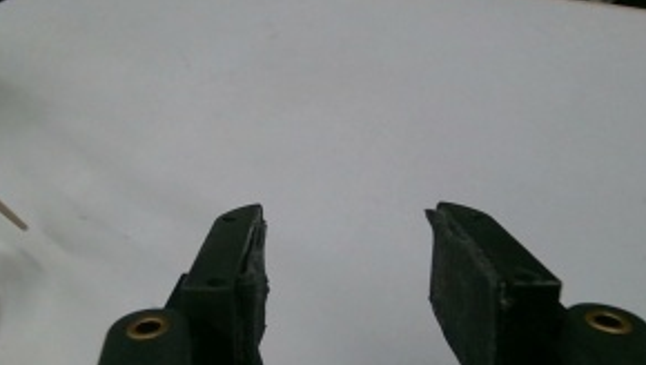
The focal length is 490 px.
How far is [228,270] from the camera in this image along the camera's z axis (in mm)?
75

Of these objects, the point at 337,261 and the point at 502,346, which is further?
the point at 337,261

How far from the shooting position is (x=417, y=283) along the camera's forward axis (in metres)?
0.218

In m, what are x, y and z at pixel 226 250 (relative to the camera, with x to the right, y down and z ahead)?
(-0.017, 0.012, 0.082)

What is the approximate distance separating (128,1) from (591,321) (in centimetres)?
51.7

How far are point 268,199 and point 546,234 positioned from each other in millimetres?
141

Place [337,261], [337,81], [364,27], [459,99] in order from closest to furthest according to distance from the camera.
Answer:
1. [337,261]
2. [459,99]
3. [337,81]
4. [364,27]

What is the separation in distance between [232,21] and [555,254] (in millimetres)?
323

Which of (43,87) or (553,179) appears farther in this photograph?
(43,87)

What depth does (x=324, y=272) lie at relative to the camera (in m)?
0.229

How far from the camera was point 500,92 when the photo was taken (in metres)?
0.304

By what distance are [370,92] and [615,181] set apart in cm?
15.0

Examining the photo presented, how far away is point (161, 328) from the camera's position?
67 mm

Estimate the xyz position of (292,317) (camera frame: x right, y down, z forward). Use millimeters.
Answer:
(-14, 60, 214)

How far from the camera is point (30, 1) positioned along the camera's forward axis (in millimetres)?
520

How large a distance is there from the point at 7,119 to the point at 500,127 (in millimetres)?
352

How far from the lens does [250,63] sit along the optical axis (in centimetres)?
36.9

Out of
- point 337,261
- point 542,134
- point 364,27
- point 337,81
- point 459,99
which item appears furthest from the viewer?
point 364,27

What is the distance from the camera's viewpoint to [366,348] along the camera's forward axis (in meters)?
0.199

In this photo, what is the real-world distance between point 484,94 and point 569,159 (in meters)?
0.070

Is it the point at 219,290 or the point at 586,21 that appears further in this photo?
the point at 586,21

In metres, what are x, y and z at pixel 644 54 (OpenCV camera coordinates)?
(0.201, -0.080, 0.312)

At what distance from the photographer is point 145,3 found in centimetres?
47.2
